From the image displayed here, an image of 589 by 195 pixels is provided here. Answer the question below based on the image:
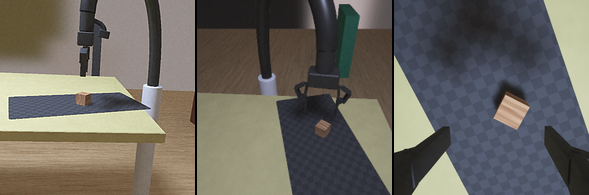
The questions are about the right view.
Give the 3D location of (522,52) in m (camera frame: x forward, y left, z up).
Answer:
(0.209, -0.049, 0.069)

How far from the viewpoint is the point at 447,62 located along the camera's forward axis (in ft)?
0.75

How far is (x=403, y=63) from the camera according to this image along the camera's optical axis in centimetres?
23.7

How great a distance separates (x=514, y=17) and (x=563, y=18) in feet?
0.24

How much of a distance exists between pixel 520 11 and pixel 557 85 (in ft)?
0.41

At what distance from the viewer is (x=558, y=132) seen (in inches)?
8.80

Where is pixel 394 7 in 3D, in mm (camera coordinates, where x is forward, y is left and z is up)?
(223, 143, 133)

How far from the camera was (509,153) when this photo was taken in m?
0.24

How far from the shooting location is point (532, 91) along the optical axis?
217 millimetres

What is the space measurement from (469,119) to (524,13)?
0.19 meters

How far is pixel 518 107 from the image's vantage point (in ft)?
0.61

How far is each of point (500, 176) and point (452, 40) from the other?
9.65 inches

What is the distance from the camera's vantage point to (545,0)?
0.19m

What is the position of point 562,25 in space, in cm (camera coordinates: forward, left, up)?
(19.5, -10.5, 10.8)

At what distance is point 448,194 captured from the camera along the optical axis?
27.4cm

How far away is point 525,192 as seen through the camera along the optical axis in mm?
252

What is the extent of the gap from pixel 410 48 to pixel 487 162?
0.746ft
